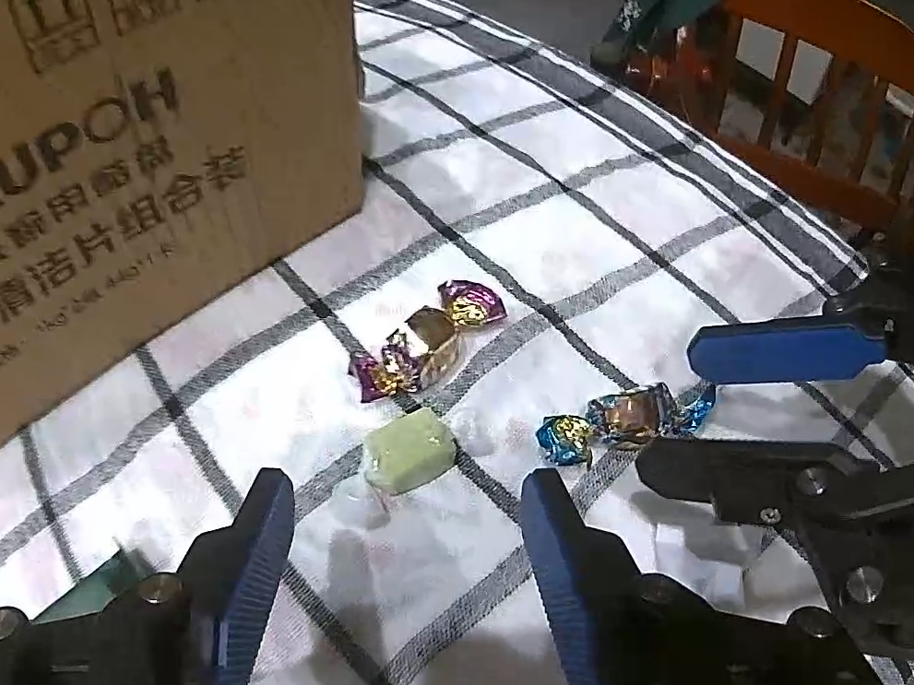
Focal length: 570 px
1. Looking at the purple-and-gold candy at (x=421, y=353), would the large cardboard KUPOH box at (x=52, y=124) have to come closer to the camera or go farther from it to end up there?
farther
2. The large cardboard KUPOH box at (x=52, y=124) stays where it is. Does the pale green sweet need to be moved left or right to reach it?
left
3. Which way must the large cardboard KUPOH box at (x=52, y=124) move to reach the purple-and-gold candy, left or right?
right
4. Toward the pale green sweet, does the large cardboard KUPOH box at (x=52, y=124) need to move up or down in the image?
down
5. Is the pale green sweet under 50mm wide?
yes
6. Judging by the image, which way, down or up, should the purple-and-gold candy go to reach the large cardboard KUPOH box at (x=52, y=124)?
up
